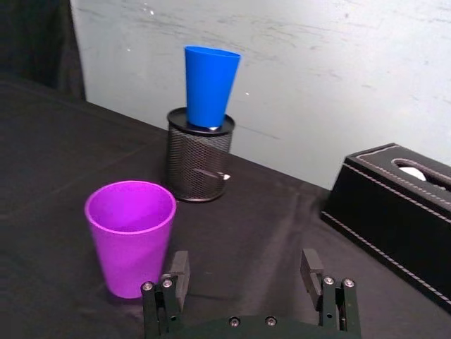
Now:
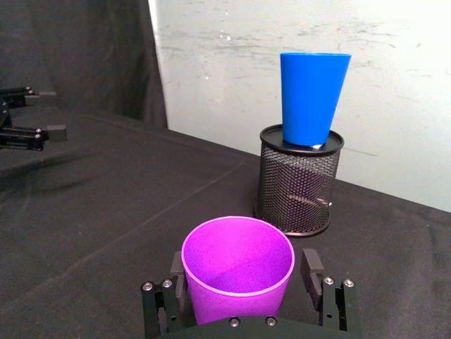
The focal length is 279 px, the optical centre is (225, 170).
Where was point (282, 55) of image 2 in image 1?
[186, 49]
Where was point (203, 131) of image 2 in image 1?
[124, 104]
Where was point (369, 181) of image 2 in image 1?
[272, 160]
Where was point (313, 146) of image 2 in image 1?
[210, 128]
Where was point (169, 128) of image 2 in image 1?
[86, 98]
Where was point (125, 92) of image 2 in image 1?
[34, 53]
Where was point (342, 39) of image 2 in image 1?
[255, 32]
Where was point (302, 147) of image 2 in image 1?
[202, 128]
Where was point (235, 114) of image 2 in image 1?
[157, 90]
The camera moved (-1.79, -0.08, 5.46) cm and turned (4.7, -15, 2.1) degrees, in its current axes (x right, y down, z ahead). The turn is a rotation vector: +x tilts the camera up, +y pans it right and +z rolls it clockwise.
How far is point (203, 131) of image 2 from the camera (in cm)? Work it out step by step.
Same point in image 1: (124, 104)
Lens distortion: small
With the camera's turn undone = (124, 104) rotated by (-4.7, 15, -2.1) degrees = (200, 133)
Disparity in x = 200 - 203 = -3 px, too small to triangulate
Depth by eye ≈ 96.0 cm
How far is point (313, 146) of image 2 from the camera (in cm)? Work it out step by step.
Same point in image 1: (210, 128)
Lens distortion: small
With the camera's turn undone = (210, 128) rotated by (-4.7, 15, -2.1) degrees = (283, 150)
Disparity in x = 283 - 313 = -30 px
Pixels from centre = 283 - 225 = 58 px
Depth = (focal length * move right - pixels from centre * move ahead) / disparity = (279 * (-1.79) - 58 * 5.46) / (-30) = (-499.41 - 316.68) / (-30) = -816.09 / (-30) = 27.2 cm
